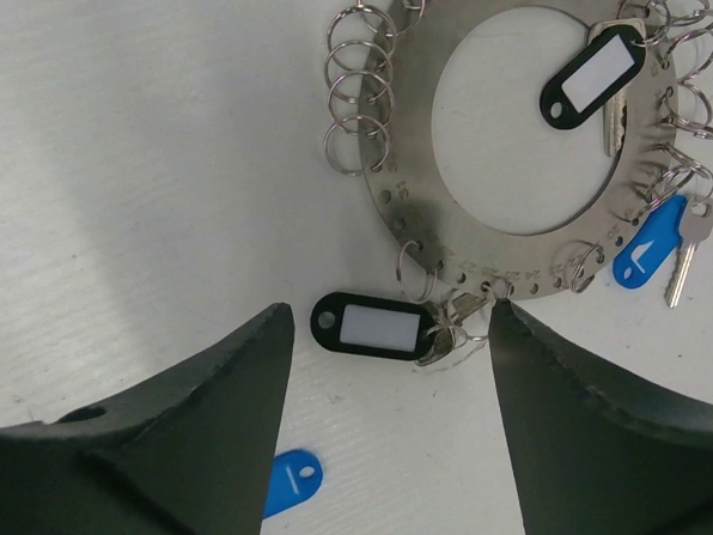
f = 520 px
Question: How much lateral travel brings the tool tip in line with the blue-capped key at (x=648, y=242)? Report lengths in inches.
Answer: 4.5 in to the right

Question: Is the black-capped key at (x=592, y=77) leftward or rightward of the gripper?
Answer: right

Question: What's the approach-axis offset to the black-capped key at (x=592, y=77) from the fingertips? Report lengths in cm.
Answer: 10.0 cm

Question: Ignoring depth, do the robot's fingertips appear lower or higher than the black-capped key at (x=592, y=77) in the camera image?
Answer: lower

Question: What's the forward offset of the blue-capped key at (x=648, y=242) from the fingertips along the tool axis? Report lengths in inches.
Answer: 2.7 in

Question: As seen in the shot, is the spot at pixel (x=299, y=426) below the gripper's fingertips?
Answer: yes

